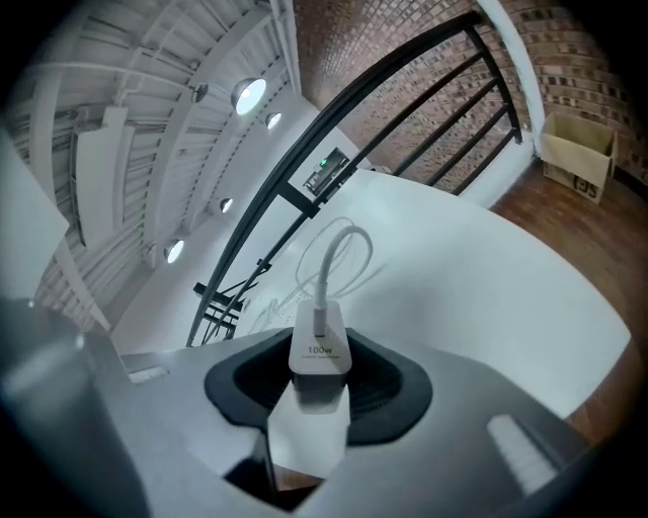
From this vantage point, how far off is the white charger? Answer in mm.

73 mm.

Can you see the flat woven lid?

no

